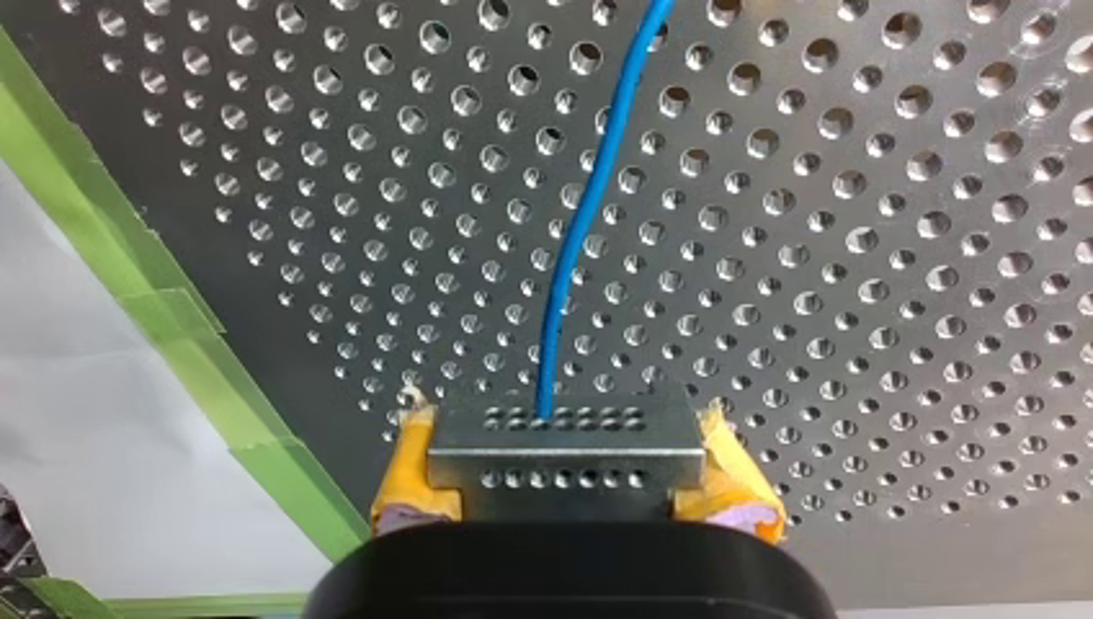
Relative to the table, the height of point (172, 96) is 0 cm.
